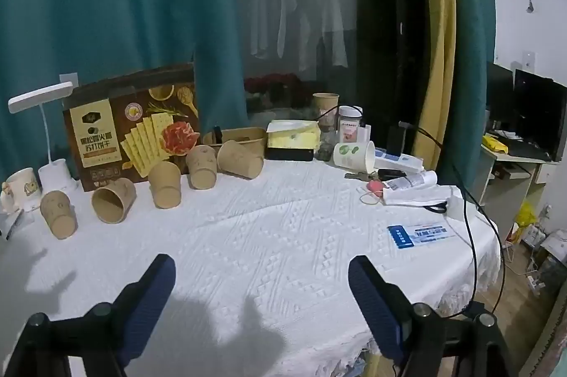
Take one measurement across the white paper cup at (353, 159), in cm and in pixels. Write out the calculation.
Actual span ≈ 6.1 cm
Edge pixels: (353, 142), (353, 170)
Apparent span = 170 - 142 = 28 px
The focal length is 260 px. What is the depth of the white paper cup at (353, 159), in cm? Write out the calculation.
Depth = focal length × actual span / apparent span = 260 × 6.1 / 28 = 56.6 cm
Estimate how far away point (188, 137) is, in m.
0.572
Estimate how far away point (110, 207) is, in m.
0.465
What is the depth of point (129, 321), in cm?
6.5
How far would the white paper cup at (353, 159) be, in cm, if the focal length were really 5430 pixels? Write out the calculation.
Depth = focal length × actual span / apparent span = 5430 × 6.1 / 28 = 1183.0 cm
